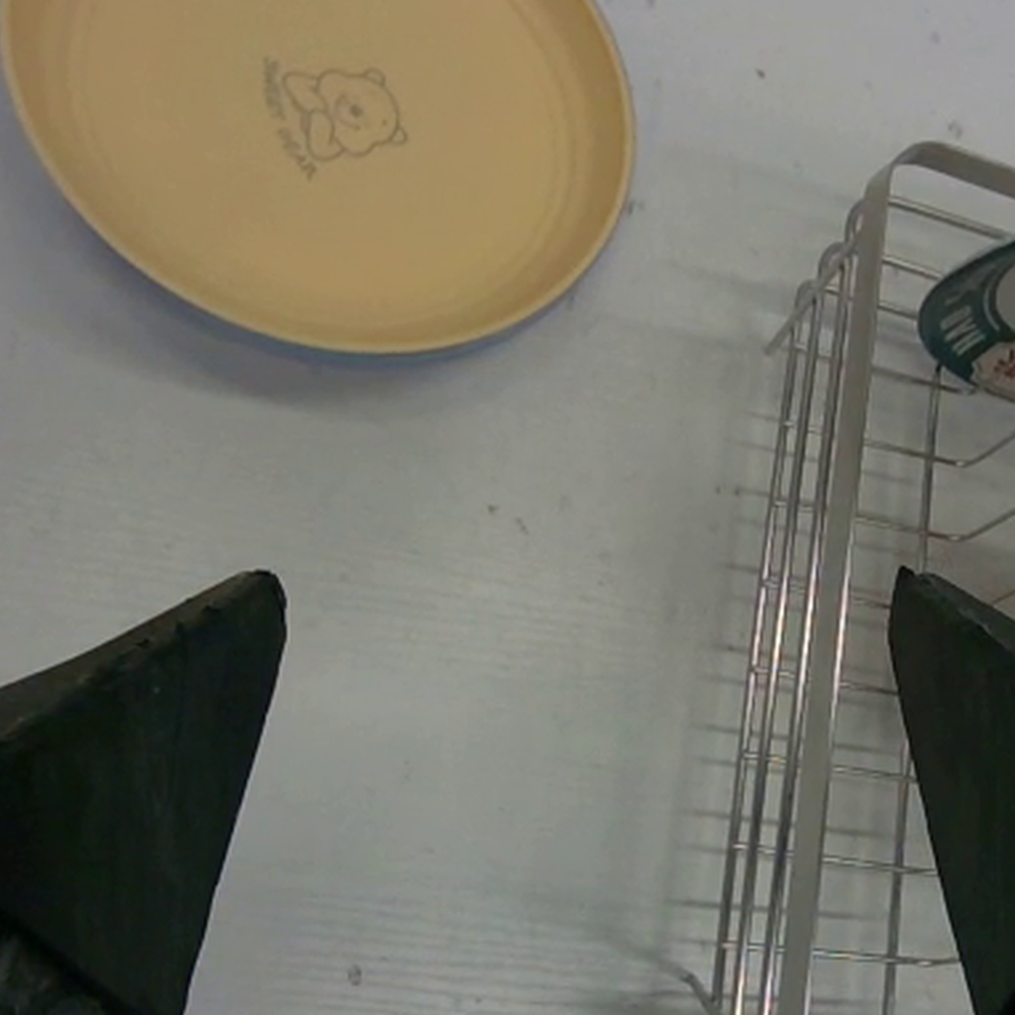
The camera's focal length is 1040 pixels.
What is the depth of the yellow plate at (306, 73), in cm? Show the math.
True span ≈ 19.3 cm
Opposite edges: (11, 87), (625, 87)
Apparent span = 625 - 11 = 614 px
Distance from the camera = focal length × true span / apparent span = 1040 × 19.3 / 614 = 32.7 cm
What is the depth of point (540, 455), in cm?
37.2
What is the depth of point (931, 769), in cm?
12.7
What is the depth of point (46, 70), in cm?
30.5
